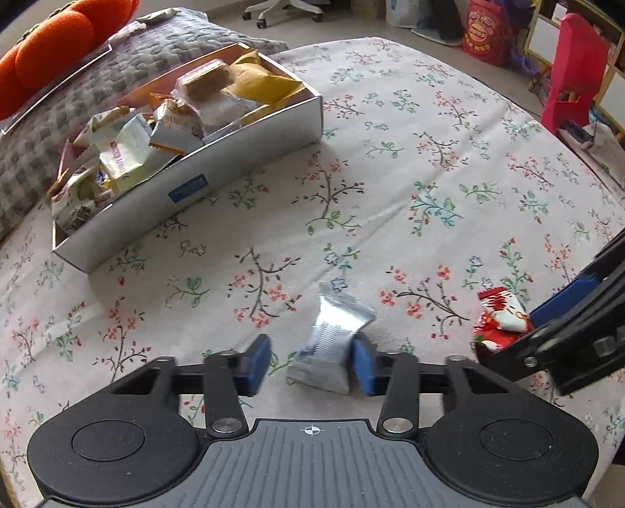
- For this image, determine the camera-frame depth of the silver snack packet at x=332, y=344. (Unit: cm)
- Estimated at 14.1 cm.
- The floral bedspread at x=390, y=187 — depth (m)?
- Roughly 0.221 m from the viewpoint.
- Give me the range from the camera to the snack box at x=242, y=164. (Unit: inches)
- The depth is 8.7 in.
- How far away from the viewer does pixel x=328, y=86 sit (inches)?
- Estimated at 11.6 in.
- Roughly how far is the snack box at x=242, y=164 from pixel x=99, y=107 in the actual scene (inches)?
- 9.8 in or so.
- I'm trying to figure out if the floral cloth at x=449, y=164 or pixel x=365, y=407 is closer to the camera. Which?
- It looks like pixel x=365, y=407 is nearer.
